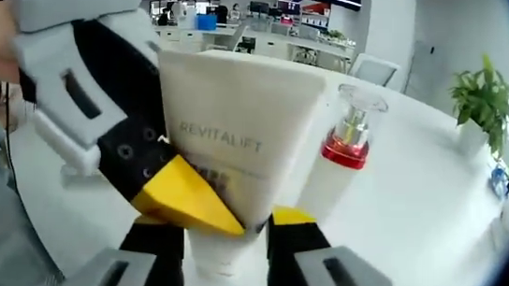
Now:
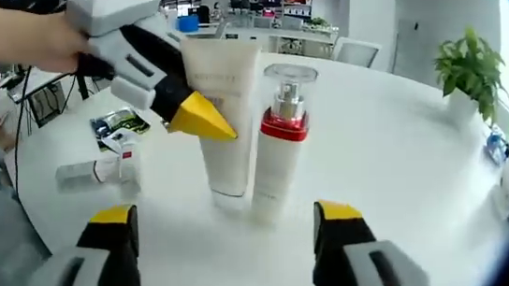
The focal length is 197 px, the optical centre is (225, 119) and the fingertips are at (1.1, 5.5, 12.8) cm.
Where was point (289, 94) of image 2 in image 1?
[358, 120]
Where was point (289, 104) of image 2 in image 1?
[355, 129]
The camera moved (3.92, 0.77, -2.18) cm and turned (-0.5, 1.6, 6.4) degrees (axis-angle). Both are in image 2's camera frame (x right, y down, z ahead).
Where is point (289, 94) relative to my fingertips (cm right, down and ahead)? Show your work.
Match in image 1: (358, 120)
Lens distortion: too large to triangulate
Depth by eye: about 13.5 cm
Right of the camera = (x - centre x) * depth / focal length = (289 - 225) * 13.5 / 197 = 4.4 cm
Down from the camera = (y - centre y) * depth / focal length = (94 - 119) * 13.5 / 197 = -1.7 cm
From the fingertips = (right, down, depth) - fingertips = (4.4, -1.7, 13.5) - (1.1, 5.5, 12.8) = (3.3, -7.2, 0.7) cm
Between the fingers? no
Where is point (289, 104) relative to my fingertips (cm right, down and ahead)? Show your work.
Match in image 1: (355, 129)
Lens distortion: too large to triangulate
Depth by eye: about 13.8 cm
Right of the camera = (x - centre x) * depth / focal length = (289 - 225) * 13.8 / 197 = 4.5 cm
Down from the camera = (y - centre y) * depth / focal length = (104 - 119) * 13.8 / 197 = -1.1 cm
From the fingertips = (right, down, depth) - fingertips = (4.5, -1.1, 13.8) - (1.1, 5.5, 12.8) = (3.4, -6.6, 1.0) cm
Between the fingers? no
